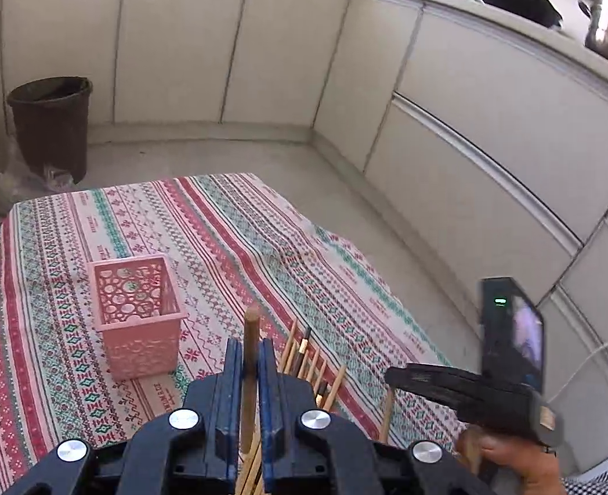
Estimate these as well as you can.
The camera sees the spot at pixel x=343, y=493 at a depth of 2 inches.
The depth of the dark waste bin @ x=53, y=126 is 29 inches.
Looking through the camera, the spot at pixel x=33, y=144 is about 29 inches away.
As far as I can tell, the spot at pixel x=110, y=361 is 11 inches from the camera.
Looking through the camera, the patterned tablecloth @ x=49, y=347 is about 12 inches away.
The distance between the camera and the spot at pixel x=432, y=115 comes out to 37 inches.
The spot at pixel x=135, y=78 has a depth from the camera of 39 inches.
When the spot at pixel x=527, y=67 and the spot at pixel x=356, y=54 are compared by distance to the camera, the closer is the spot at pixel x=527, y=67.
